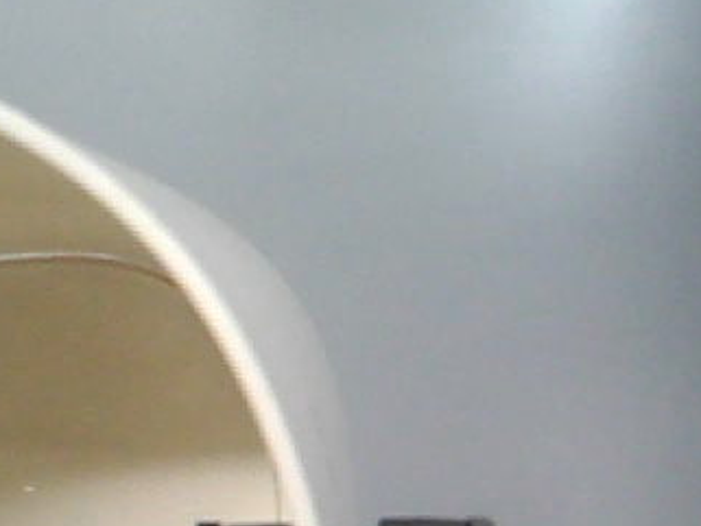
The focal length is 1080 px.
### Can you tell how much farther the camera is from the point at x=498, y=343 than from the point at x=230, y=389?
1.17 metres.

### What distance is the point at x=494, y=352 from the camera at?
1.33 metres.

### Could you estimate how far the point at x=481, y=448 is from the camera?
1.24 metres.

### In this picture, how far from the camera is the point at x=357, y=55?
1.73 metres.

